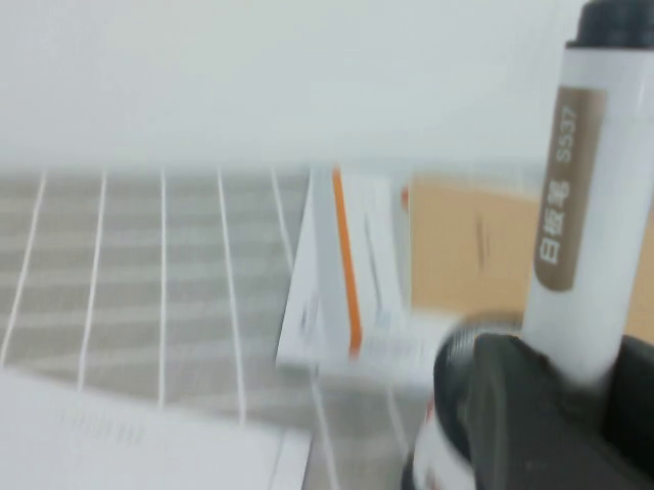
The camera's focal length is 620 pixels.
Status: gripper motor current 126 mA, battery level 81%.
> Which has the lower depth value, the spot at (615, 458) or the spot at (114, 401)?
the spot at (615, 458)
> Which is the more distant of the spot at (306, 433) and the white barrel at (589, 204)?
the spot at (306, 433)
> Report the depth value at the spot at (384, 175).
0.607 meters
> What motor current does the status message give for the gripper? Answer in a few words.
126 mA
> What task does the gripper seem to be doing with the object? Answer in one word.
Holding
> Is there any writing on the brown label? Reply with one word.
Yes
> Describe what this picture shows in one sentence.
A white marker with a dark cap is seen close up at the right, above a grey surface with white grid lines that has white and tan flat items lying on it.
